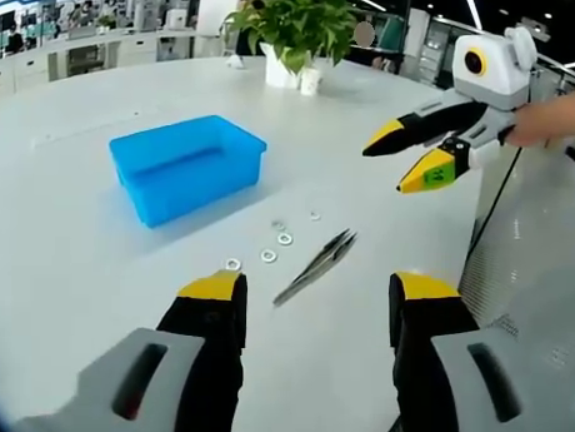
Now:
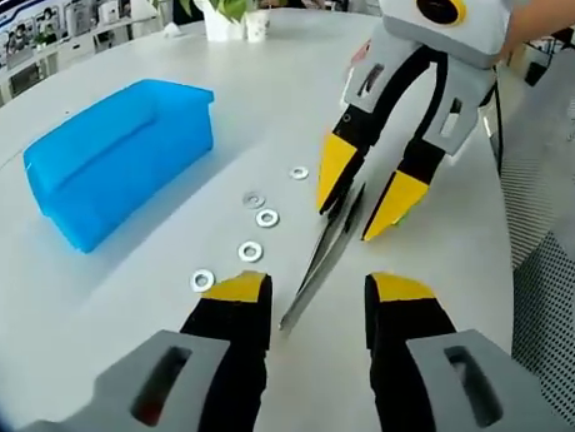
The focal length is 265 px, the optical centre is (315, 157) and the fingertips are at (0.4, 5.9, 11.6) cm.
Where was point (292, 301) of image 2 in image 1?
[285, 288]
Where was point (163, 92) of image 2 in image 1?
[226, 131]
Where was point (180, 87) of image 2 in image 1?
[241, 132]
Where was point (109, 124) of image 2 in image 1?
[179, 142]
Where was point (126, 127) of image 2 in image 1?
[192, 147]
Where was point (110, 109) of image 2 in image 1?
[183, 131]
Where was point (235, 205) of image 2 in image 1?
[265, 226]
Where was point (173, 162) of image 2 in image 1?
[227, 186]
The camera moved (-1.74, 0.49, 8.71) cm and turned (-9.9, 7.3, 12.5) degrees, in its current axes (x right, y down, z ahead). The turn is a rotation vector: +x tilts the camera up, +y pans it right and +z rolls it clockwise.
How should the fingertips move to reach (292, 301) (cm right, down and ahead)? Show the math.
Same point in image 1: (285, 288)
Lens distortion: too large to triangulate
Depth ≈ 12.4 cm
Right of the camera ≈ -1.2 cm
Down from the camera ≈ 7.6 cm
From the fingertips = (right, down, depth) - fingertips = (-1.2, 7.6, 12.4) - (0.4, 5.9, 11.6) = (-1.6, 1.7, 0.8) cm
Between the fingers? maybe
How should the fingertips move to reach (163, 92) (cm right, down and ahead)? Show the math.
Same point in image 1: (226, 131)
Lens distortion: too large to triangulate
Depth ≈ 23.4 cm
Right of the camera ≈ -15.8 cm
Down from the camera ≈ -6.7 cm
From the fingertips = (right, down, depth) - fingertips = (-15.8, -6.7, 23.4) - (0.4, 5.9, 11.6) = (-16.2, -12.6, 11.8) cm
Between the fingers? no
